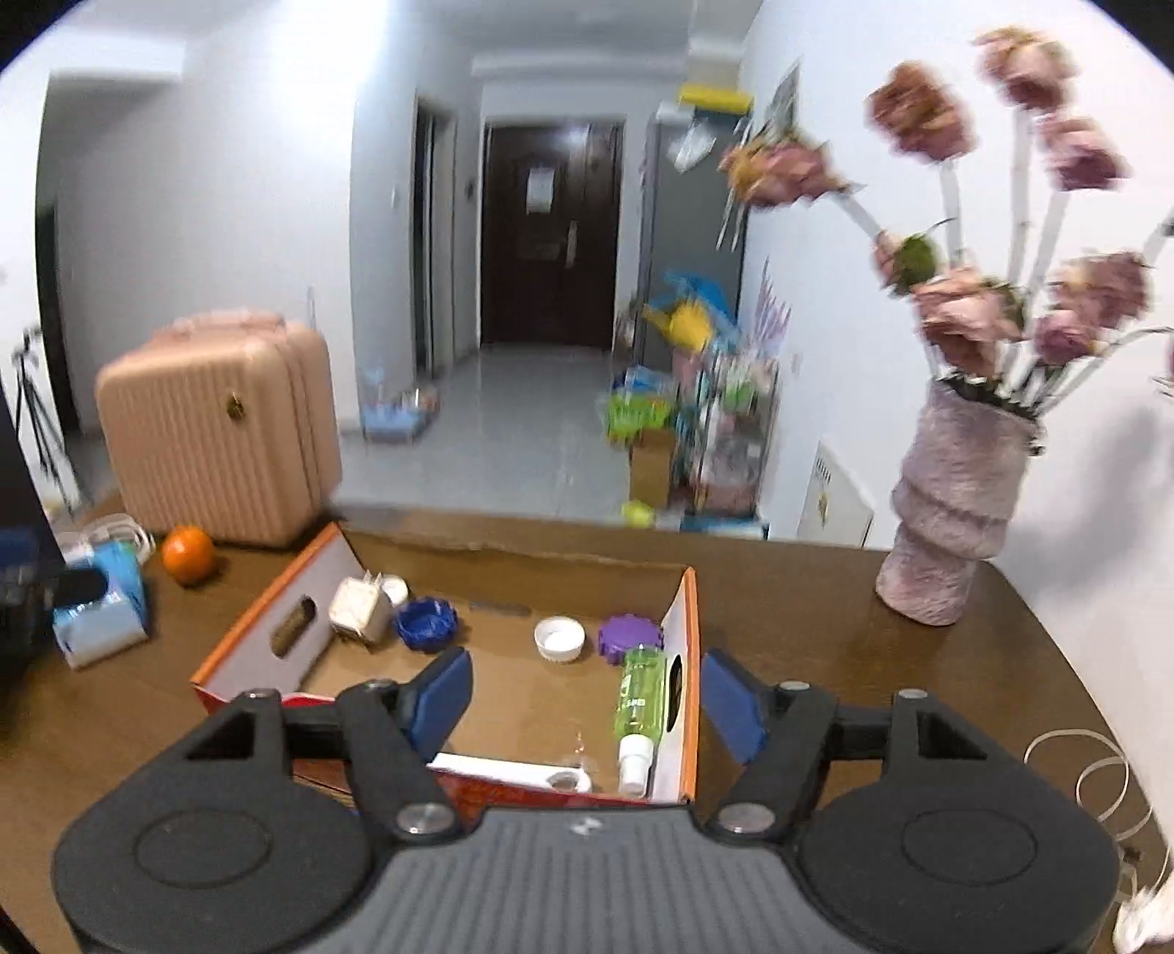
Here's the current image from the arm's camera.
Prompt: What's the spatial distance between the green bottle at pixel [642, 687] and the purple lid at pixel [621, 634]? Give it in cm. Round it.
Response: 7 centimetres

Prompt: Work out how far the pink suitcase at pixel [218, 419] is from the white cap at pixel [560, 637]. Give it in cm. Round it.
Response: 42 centimetres

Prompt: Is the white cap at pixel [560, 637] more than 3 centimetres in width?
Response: yes

